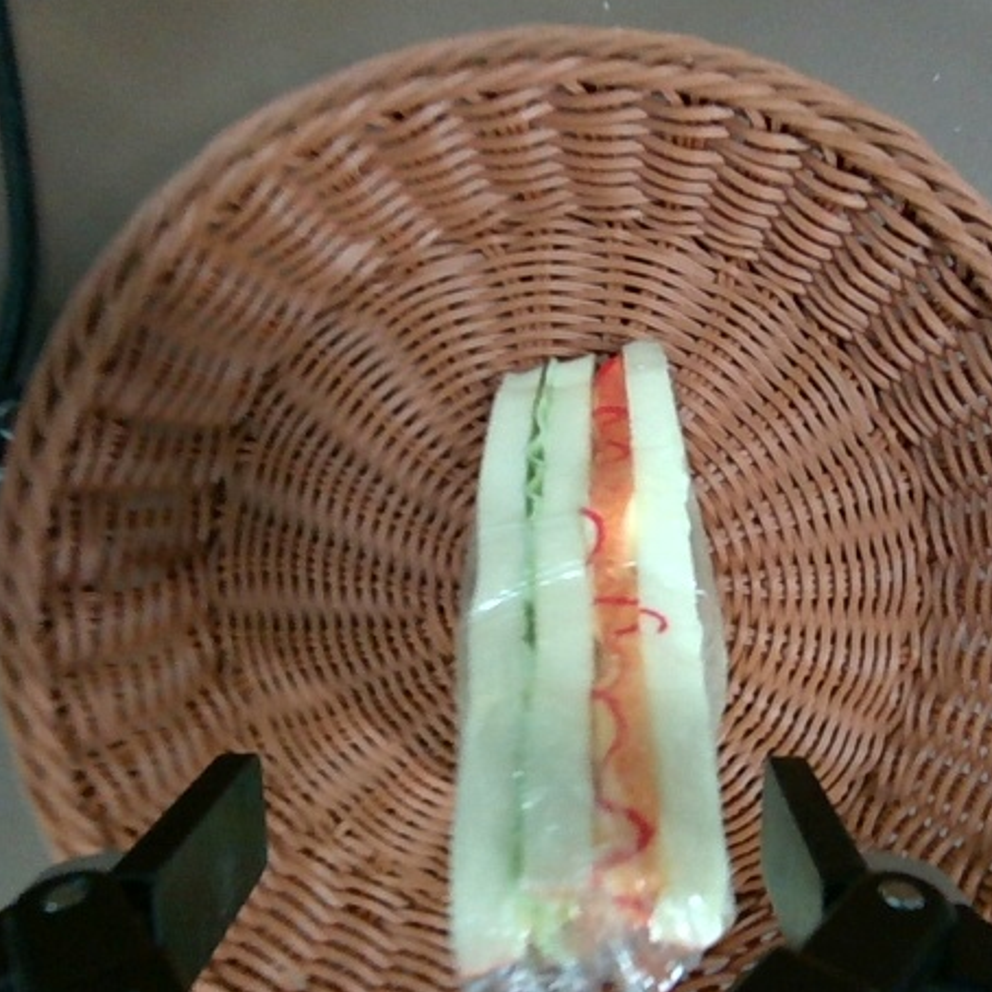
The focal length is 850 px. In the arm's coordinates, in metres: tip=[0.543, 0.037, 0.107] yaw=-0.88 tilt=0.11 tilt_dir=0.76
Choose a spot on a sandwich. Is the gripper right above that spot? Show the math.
Sandwich: pixel (591, 680)
Going straight down, the gripper lands at: (519, 767)
Offset right in the image ~ 0.013 m
Offset up in the image ~ 0.016 m
Image right, in the arm's axes = (cos(yaw), sin(yaw)) = (cos(-0.88), sin(-0.88)) = (0.637, -0.771)
Image up, in the arm's axes = (-sin(yaw), cos(yaw)) = (0.771, 0.637)
Move = offset right * image right + offset up * image up = 0.013 * (0.637, -0.771) + 0.016 * (0.771, 0.637) = (0.021, 0.000) m
New position = tip + move = (0.543, 0.037) + (0.021, 0.000) = (0.564, 0.037) m
Distance to move = sqrt(0.021**2 + 0.000**2) = 0.021 m
Lined up (within 0.02 m)? 0.021 >= 0.02, so no
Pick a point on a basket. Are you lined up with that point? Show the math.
Basket: pixel (925, 398)
Going straight down, the gripper lands at: (519, 767)
Offset right in the image ~ 0.109 m
Offset up in the image ~ 0.074 m
Image right, in the arm's axes = (cos(yaw), sin(yaw)) = (cos(-0.88), sin(-0.88)) = (0.637, -0.771)
Image up, in the arm's axes = (-sin(yaw), cos(yaw)) = (0.771, 0.637)
Move = offset right * image right + offset up * image up = 0.109 * (0.637, -0.771) + 0.074 * (0.771, 0.637) = (0.126, -0.037) m
New position = tip + move = (0.543, 0.037) + (0.126, -0.037) = (0.669, 0.000) m
Distance to move = sqrt(0.126**2 + (-0.037)**2) = 0.131 m
Lined up (within 0.02 m)? 0.131 >= 0.02, so no
